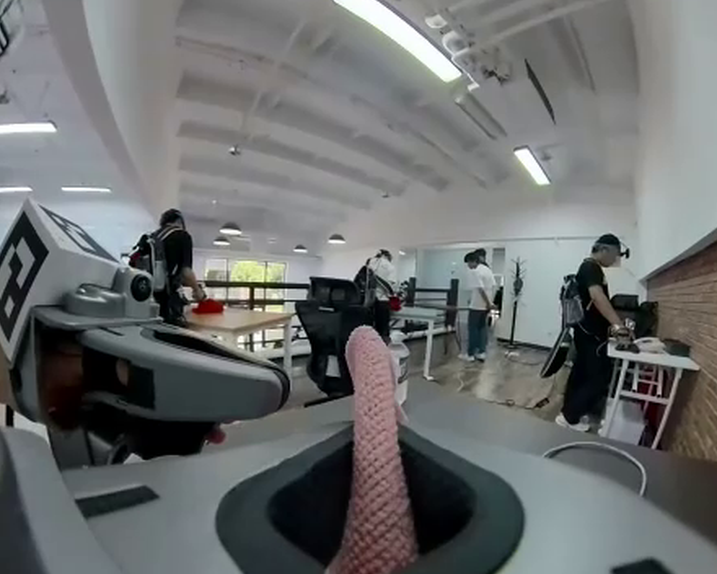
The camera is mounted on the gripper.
Depth to the pink cloth @ (372, 441), please. Use m. Format: JSON Answer: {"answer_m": 0.08}
Point (186, 204) or point (419, 154), farther from camera? Format: JSON Answer: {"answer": "point (186, 204)"}
Say which is nearer to the lens: point (483, 284) or point (261, 375). Format: JSON Answer: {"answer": "point (261, 375)"}
which one closer to camera, point (501, 392) or point (492, 201)? Format: JSON Answer: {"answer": "point (501, 392)"}
